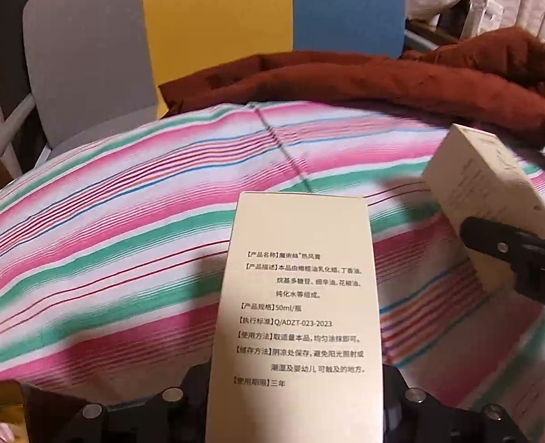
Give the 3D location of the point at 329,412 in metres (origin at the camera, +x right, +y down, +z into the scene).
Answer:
(0.015, 0.051, 0.062)

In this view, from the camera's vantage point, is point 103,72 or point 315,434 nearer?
point 315,434

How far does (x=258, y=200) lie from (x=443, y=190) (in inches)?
5.16

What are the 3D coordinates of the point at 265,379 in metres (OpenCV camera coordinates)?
(-0.002, 0.043, 0.070)

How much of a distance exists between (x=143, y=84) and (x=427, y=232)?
754mm

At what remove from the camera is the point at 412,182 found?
0.667 ft

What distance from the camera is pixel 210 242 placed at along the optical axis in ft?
0.559

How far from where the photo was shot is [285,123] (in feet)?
0.813

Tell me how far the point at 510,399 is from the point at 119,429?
199 mm

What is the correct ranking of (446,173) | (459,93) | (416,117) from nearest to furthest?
(446,173), (459,93), (416,117)

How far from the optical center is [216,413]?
0.206 ft

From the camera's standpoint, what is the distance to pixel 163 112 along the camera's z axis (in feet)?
2.155

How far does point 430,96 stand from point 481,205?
0.165 metres

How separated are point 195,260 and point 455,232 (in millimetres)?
177

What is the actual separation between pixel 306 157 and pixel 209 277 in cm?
11.8

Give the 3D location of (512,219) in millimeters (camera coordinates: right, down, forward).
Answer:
(127, -7, 110)

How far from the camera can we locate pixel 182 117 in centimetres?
26.7

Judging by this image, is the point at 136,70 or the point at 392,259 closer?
the point at 392,259

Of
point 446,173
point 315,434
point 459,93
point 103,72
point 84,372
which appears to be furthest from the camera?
point 103,72

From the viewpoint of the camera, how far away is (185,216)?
0.183 meters

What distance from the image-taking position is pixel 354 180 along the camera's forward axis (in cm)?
20.1

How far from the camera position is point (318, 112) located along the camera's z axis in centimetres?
26.4

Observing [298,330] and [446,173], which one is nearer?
[298,330]
